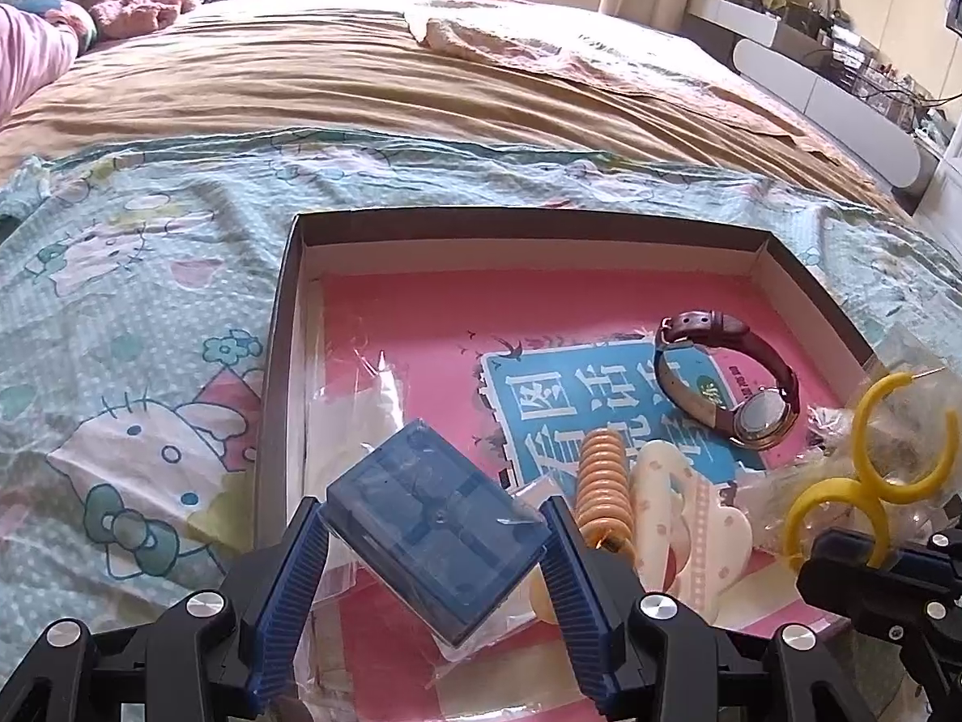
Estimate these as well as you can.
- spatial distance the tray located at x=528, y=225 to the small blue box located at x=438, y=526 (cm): 19
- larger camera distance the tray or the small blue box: tray
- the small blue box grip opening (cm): 4
